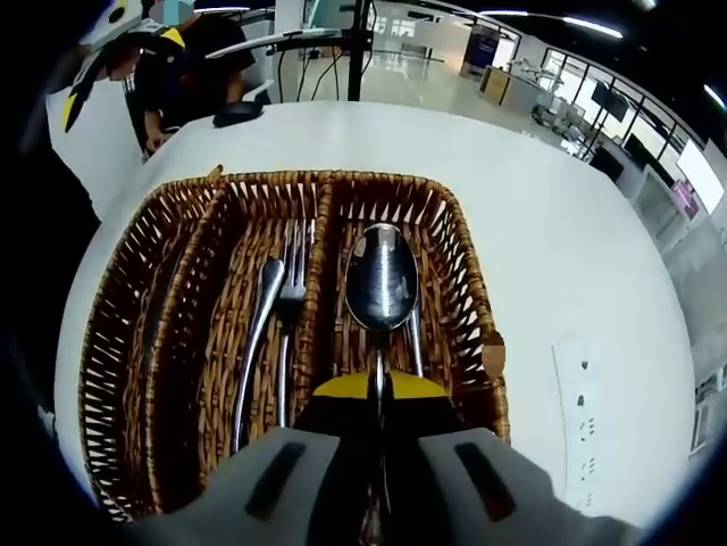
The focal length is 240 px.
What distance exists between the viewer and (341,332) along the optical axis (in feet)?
0.457

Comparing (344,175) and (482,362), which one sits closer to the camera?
(482,362)

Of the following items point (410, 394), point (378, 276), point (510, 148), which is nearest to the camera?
point (410, 394)

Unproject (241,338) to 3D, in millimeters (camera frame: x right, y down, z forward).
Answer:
(-85, 46, 128)

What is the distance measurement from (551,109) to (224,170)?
5.689 m

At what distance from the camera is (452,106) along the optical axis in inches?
111.48

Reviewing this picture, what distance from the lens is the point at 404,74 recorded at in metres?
3.711

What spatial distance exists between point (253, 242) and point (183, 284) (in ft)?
0.240

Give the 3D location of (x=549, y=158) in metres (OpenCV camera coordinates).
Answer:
(0.348, -0.217, 0.358)

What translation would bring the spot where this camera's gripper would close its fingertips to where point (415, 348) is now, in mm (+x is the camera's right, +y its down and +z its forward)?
(11, -8, 3)

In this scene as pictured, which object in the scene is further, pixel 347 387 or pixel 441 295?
pixel 441 295

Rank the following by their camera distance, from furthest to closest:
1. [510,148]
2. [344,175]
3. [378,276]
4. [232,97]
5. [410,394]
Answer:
1. [232,97]
2. [510,148]
3. [344,175]
4. [378,276]
5. [410,394]

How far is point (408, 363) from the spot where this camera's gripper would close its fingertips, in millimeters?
8

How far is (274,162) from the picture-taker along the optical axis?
0.242 meters

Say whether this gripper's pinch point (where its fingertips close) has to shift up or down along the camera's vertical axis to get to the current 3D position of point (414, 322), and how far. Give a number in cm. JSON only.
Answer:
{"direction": "up", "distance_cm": 2.2}

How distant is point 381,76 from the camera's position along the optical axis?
3.364 m

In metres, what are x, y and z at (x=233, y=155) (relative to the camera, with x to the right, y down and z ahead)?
(-0.189, -0.145, 0.250)

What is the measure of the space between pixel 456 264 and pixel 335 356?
8.9 cm

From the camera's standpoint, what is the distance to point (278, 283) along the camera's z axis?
0.465 ft

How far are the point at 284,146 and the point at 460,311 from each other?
0.909ft

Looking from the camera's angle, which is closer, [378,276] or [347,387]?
[347,387]

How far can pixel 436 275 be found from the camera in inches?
6.46

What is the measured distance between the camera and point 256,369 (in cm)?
11.8

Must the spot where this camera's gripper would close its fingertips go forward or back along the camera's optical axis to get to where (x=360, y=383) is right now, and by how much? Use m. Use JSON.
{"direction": "back", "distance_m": 0.031}

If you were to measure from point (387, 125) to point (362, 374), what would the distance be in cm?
33.4

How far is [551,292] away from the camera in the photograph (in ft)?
0.575

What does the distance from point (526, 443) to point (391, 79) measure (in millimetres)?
4742
